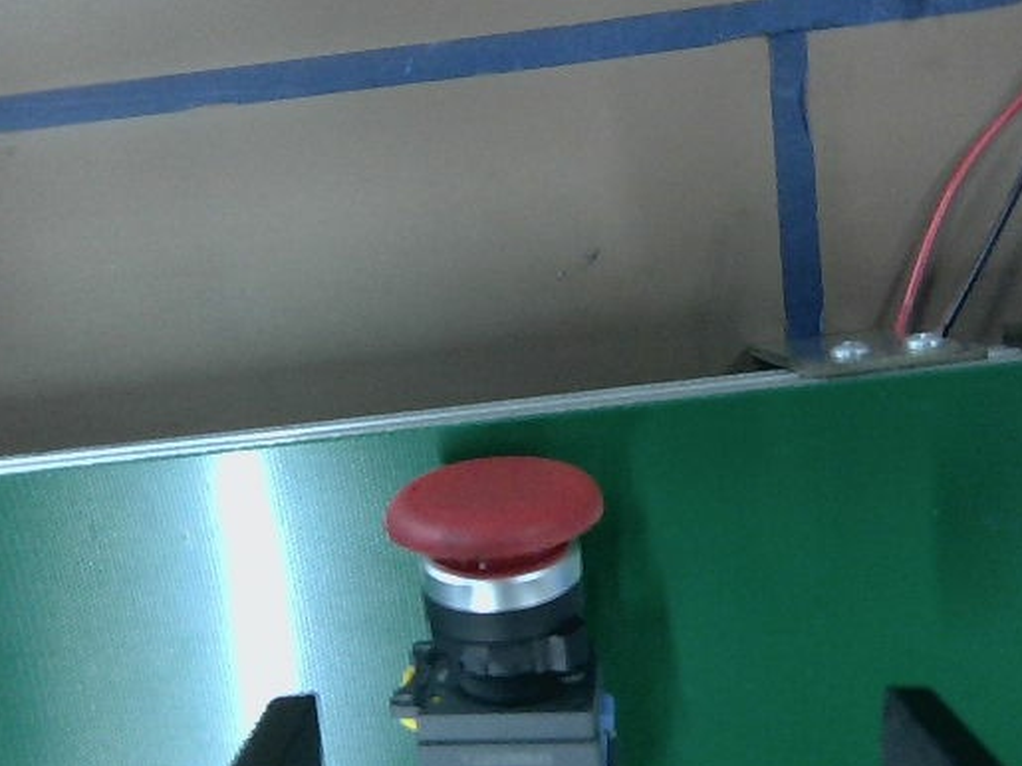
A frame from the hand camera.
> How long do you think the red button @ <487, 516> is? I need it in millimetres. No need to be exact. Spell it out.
Thirty-nine millimetres
